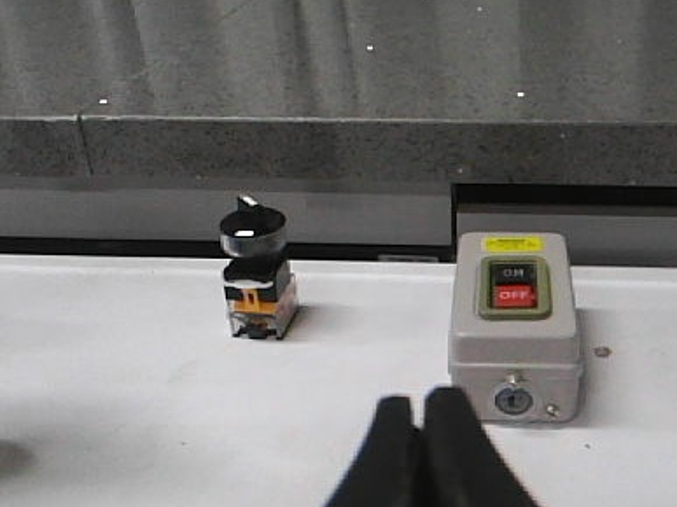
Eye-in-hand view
What's the camera depth reading for the spot at (30, 198)?
Answer: 57.4 centimeters
What's the depth of the spot at (644, 359) in this frame?
Answer: 42.7 centimeters
Would the spot at (420, 152) be more than 30 centimeters from the camera in this shot? (yes/no)
Answer: yes
Please report the distance between the lens and the spot at (674, 378).
Answer: 41.2 centimeters
Estimate depth: the spot at (511, 98).
Answer: 51.4 centimeters
how far away is the spot at (315, 418) from the camera in this shot
Answer: 41.1 centimeters
From this vantage point, how far off is the spot at (146, 362)?
Answer: 46.5 centimeters
